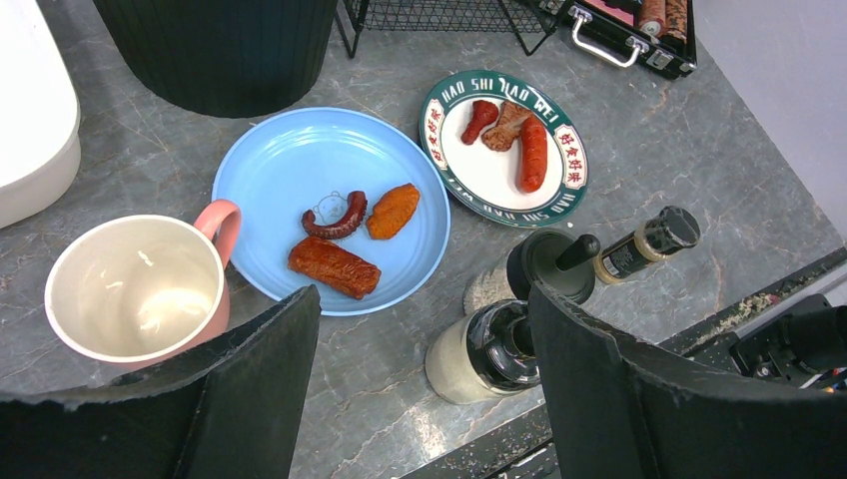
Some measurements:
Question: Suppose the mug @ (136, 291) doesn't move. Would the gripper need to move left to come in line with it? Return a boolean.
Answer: True

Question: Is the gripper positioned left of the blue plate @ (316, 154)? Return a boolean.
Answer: False

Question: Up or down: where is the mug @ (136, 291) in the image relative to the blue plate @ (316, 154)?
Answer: Down

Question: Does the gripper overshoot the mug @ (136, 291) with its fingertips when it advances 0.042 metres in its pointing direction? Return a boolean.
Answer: False

